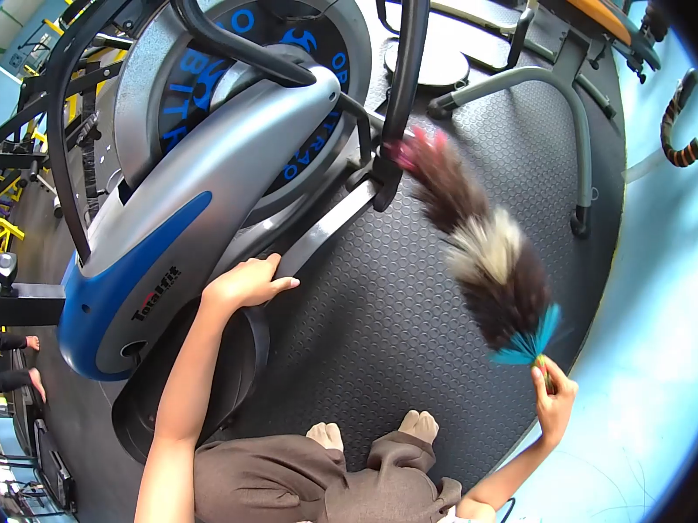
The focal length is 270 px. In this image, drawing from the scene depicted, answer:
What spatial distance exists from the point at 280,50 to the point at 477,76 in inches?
25.83

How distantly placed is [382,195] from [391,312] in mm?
241

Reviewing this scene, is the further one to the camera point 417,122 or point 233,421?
point 417,122

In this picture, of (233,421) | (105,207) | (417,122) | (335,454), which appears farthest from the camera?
(417,122)

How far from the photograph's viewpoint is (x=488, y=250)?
285 mm

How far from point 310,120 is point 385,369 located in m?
0.468

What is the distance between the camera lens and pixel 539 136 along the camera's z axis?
0.550 m

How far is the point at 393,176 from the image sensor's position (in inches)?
15.96

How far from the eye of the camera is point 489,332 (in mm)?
286

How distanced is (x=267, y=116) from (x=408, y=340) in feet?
1.512

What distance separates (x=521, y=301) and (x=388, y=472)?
0.746 ft

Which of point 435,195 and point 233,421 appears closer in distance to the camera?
point 435,195

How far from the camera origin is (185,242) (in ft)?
0.999

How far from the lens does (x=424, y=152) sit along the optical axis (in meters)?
0.306

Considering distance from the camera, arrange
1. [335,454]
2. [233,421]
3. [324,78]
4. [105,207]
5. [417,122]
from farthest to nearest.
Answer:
[417,122] > [233,421] > [335,454] > [324,78] > [105,207]

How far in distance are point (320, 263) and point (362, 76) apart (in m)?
0.394

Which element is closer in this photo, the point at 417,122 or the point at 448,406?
the point at 448,406

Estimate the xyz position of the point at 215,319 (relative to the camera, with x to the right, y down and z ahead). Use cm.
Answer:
(-13.5, 6.0, 24.5)

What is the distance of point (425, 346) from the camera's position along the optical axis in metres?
0.508

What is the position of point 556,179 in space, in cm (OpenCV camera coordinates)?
(55.0, -20.7, 52.3)

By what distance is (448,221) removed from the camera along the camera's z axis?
302 millimetres

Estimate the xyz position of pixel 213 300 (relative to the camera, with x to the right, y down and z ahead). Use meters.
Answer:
(-0.138, 0.041, 0.249)

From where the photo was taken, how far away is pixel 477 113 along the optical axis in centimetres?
58.3
